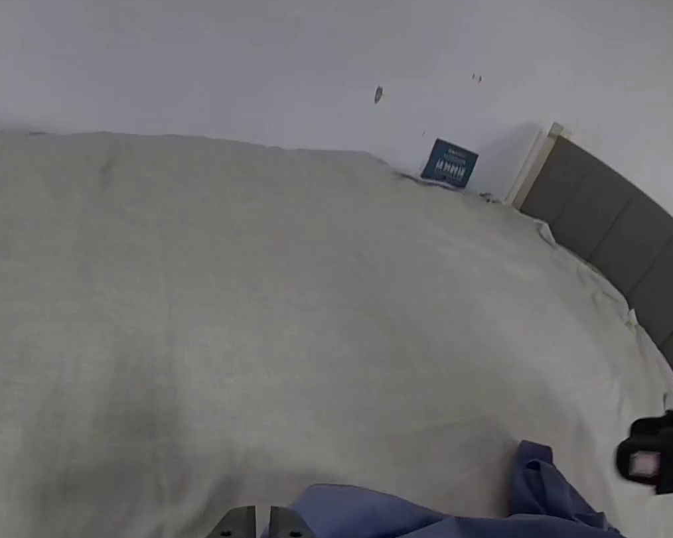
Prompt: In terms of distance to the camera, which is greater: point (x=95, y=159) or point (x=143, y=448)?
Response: point (x=95, y=159)

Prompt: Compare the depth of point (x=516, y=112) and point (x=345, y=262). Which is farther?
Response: point (x=516, y=112)

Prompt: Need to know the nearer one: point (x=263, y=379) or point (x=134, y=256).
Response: point (x=263, y=379)

